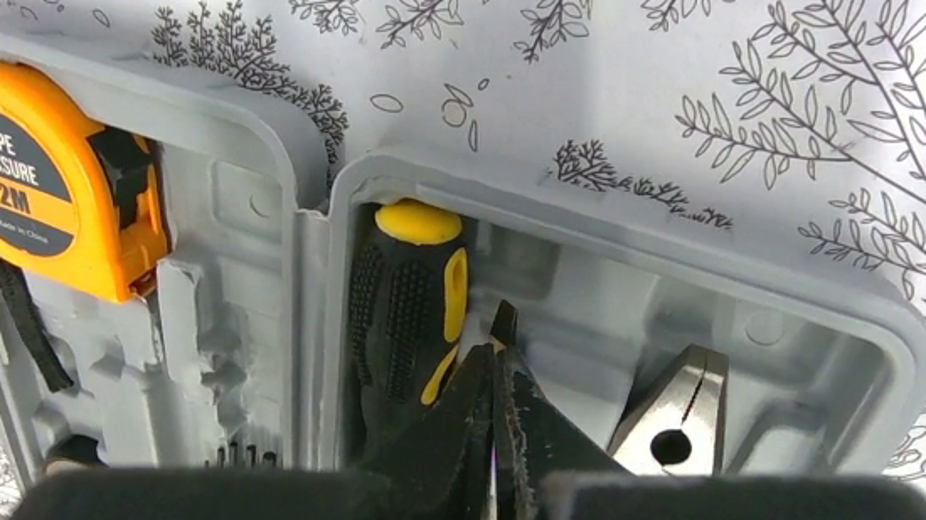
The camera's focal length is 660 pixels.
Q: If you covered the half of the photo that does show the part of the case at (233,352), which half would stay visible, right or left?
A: Right
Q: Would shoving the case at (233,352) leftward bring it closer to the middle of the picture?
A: No
